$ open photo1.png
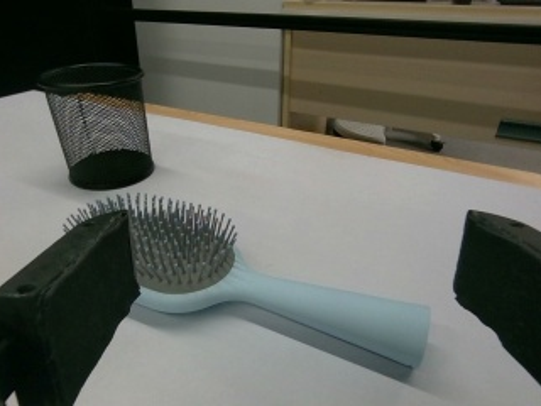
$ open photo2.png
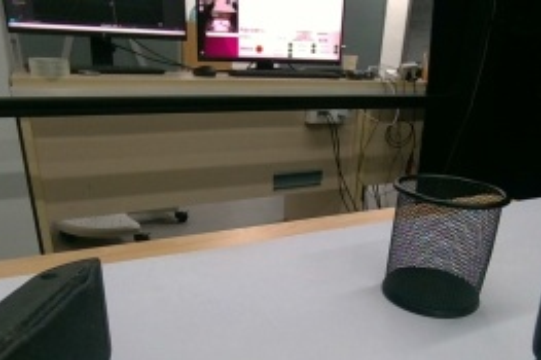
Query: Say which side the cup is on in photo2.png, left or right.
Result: right
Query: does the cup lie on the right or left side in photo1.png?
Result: left
